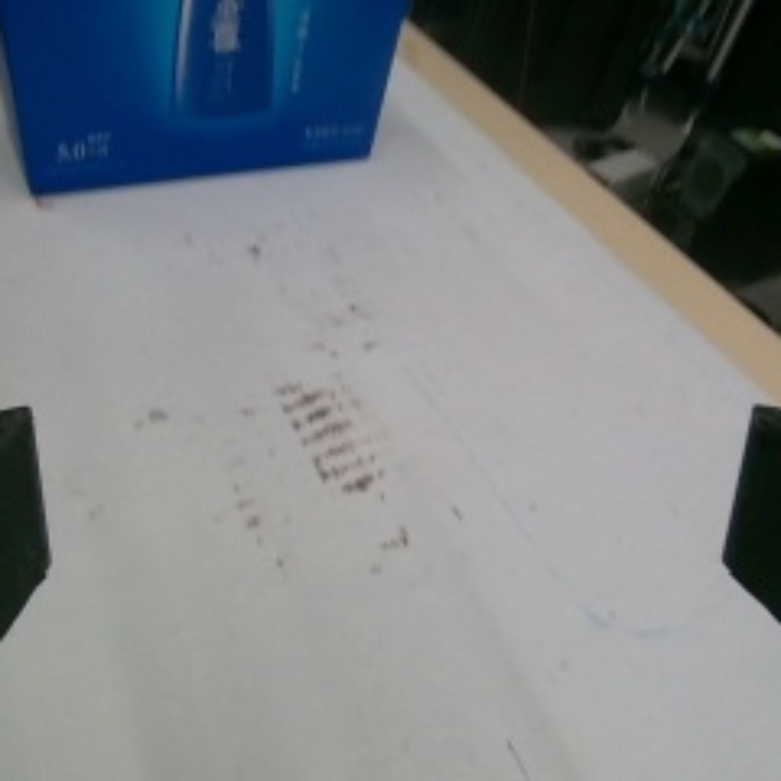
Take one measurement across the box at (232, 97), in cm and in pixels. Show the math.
Real size ≈ 24.3 cm
Edge pixels: (8, 97), (382, 97)
Apparent size = 382 - 8 = 374 px
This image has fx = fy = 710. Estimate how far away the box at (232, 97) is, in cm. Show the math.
Depth = focal length × real size / apparent size = 710 × 24.3 / 374 = 46.1 cm
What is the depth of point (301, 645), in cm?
27.9
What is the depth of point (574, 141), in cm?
201.9
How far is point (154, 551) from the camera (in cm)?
29.6
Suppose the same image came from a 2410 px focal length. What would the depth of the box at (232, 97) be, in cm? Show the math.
Depth = focal length × real size / apparent size = 2410 × 24.3 / 374 = 156.6 cm
